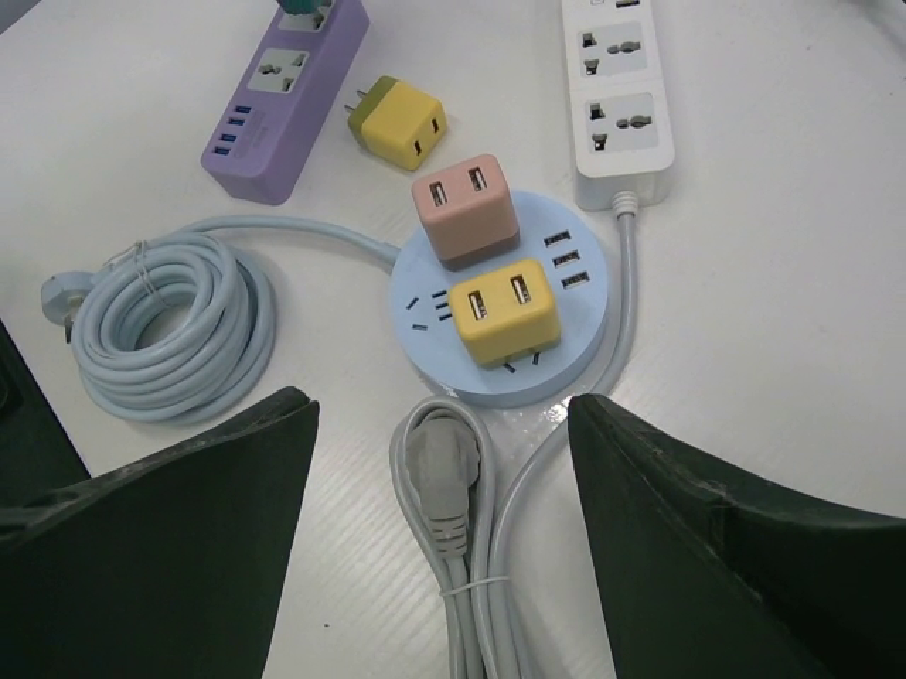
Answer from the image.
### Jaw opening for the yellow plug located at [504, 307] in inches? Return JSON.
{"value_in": 1.5}

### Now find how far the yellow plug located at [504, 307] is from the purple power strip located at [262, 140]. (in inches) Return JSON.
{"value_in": 8.1}

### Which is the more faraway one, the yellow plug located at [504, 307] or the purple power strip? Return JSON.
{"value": "purple power strip"}

